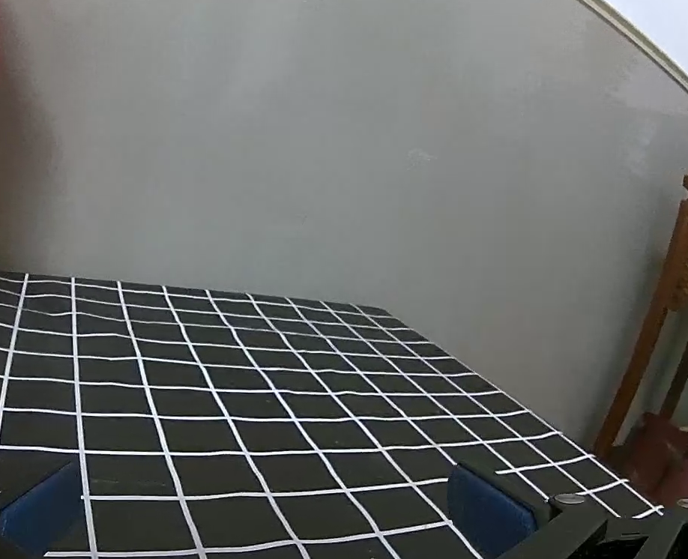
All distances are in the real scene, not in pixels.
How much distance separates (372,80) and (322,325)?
287mm

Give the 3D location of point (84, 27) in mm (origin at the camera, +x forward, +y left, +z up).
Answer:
(461, 240, 251)

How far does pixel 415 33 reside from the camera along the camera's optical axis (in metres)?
0.629

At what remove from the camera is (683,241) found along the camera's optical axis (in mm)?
811

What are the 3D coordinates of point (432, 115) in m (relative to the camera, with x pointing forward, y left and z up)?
(0.669, -0.112, 0.203)

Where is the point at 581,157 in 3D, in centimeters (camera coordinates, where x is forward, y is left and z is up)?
(82.0, -37.9, 19.6)

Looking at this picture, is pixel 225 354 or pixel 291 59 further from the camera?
pixel 291 59

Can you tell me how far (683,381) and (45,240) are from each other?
3.923ft

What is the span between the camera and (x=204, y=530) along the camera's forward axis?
226 mm

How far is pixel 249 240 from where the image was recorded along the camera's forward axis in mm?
602

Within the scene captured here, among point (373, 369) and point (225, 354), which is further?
point (373, 369)

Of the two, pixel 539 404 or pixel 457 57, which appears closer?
pixel 457 57

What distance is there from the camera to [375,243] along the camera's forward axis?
2.230 feet

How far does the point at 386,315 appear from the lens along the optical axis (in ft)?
2.187

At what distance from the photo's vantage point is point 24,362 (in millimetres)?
321

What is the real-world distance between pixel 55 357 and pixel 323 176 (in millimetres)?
371

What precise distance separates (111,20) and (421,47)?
35.9 cm

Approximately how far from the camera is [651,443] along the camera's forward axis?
0.834m

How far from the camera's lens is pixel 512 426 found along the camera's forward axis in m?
0.434

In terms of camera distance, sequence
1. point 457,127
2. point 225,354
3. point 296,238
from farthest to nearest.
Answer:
point 457,127 > point 296,238 > point 225,354

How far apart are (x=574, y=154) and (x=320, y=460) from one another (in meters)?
0.693

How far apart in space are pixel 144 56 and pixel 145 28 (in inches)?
1.15

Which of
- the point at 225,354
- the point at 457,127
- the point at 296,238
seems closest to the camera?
the point at 225,354
